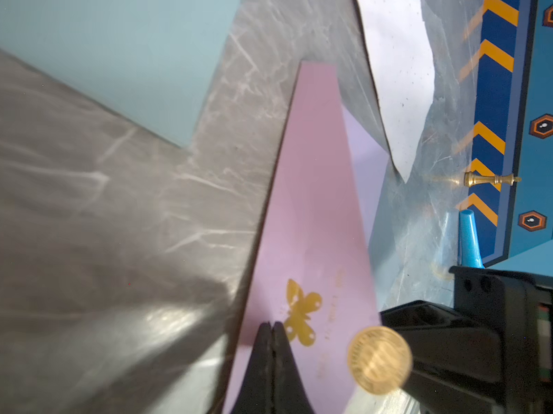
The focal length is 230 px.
Query: I'm wondering how far the surface at column 317, row 84 is from the surface at column 515, row 13. (in mm) Leave out the unit.
Result: 680
Query: what depth is the surface at column 317, row 84 at
(in mm) Leave out the unit.
Result: 120
Query: Could you check if the surface at column 156, row 183 is closer to the camera than 180 mm? True or false?
Result: true
Query: Depth of the surface at column 515, row 13 from the viewer? (in mm) Leave out the unit.
Result: 486
Query: At what distance from the camera does the surface at column 479, row 189 appear? (in mm) Leave out the unit.
Result: 590
Query: From where the camera sits, does the surface at column 124, row 251 lie nearer than the surface at column 454, row 139? True or false?
Result: true
Query: Give me the depth of the surface at column 93, row 85. (in mm) Leave out the unit.
Result: 59
Query: Q: distance between the surface at column 454, row 139 and the surface at column 156, row 183? (in mm) Leave out the unit.
Result: 457
